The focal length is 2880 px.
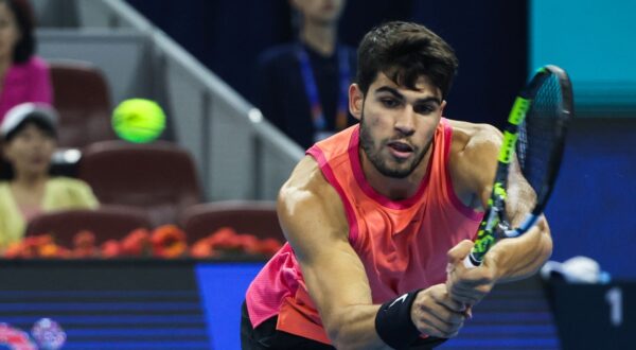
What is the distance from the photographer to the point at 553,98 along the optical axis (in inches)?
296

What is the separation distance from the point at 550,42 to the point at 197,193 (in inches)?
106

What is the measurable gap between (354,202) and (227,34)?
1234 centimetres

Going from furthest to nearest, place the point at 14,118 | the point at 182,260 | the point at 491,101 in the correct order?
the point at 491,101 > the point at 14,118 > the point at 182,260

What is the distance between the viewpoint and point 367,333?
8.00 meters

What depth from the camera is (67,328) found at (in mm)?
12156

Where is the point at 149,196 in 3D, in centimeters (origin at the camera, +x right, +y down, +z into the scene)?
(-94, 12, 1609)

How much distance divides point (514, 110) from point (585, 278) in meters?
5.01

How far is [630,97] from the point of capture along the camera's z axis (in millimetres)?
17125

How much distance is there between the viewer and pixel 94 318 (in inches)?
484

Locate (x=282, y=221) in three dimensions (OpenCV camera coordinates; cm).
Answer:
(-11, 14, 866)

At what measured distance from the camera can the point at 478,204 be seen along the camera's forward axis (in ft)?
28.6

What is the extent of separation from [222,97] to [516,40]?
2786mm

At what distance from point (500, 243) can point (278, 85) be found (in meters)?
8.14

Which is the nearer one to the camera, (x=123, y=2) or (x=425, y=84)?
(x=425, y=84)

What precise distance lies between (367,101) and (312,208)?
37cm

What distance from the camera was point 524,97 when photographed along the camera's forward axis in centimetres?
787

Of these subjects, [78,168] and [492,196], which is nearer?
[492,196]

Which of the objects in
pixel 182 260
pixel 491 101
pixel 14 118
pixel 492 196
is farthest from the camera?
pixel 491 101

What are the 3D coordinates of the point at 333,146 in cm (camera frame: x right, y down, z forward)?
(5, -9, 895)

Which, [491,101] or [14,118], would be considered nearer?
[14,118]

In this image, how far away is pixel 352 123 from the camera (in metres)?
16.3

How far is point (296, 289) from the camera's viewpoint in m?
9.37
